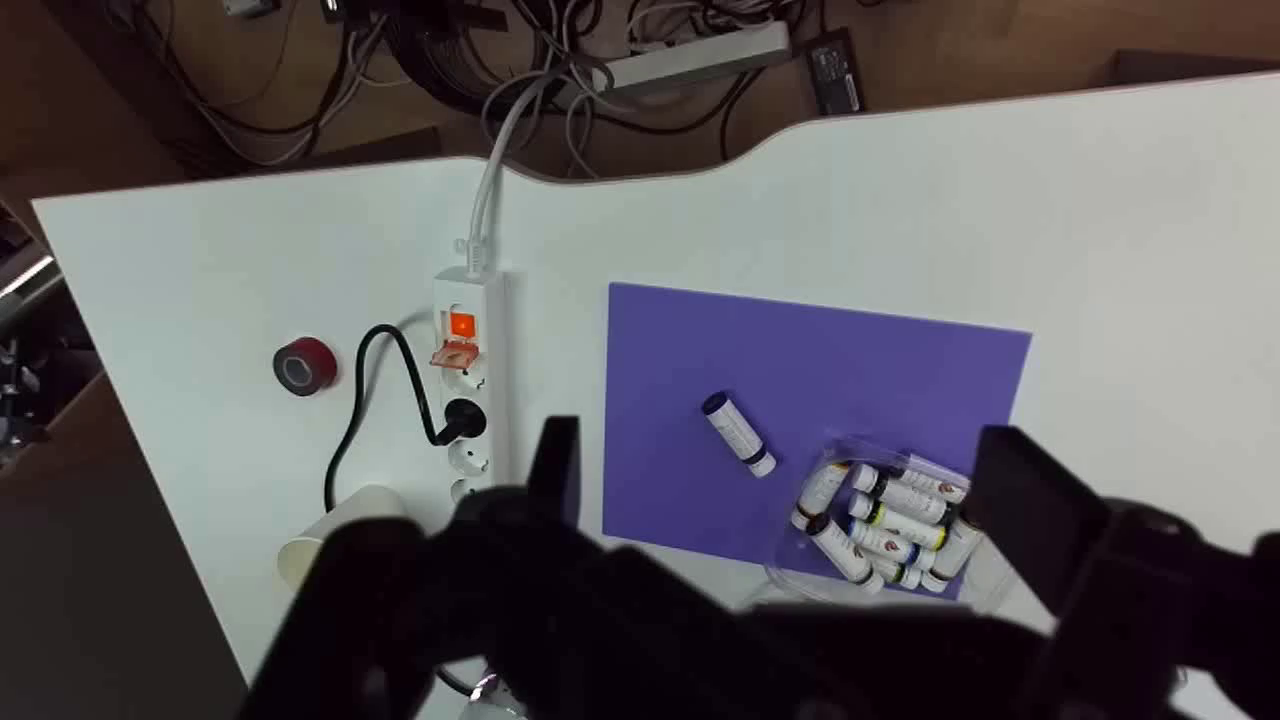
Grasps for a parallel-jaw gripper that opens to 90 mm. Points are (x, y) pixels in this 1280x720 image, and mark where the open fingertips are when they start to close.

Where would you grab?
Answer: [[713, 444], [775, 416]]

